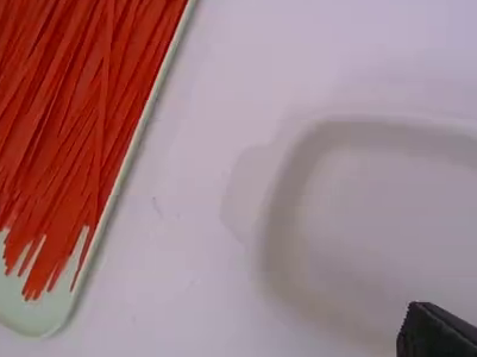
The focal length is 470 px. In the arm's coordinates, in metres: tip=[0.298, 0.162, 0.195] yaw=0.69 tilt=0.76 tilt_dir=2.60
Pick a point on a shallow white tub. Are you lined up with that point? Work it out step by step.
Shallow white tub: at (390, 215)
Where the gripper would land, going straight down: (290, 298)
Error right in the image ~ 0.068 m
Error up in the image ~ 0.051 m
Image right, in the arm's axes = (cos(yaw), sin(yaw)) = (cos(0.69), sin(0.69)) = (0.771, 0.637)
Image up, in the arm's axes = (-sin(yaw), cos(yaw)) = (-0.637, 0.771)
Move = error right * image right + error up * image up = 0.068 * (0.771, 0.637) + 0.051 * (-0.637, 0.771) = (0.020, 0.083) m
Target = tip + move = (0.298, 0.162) + (0.020, 0.083) = (0.318, 0.245) m
Length of the move = sqrt(0.020**2 + 0.083**2) = 0.085 m
Lined up (within 0.02 m)? 0.085 >= 0.02, so no
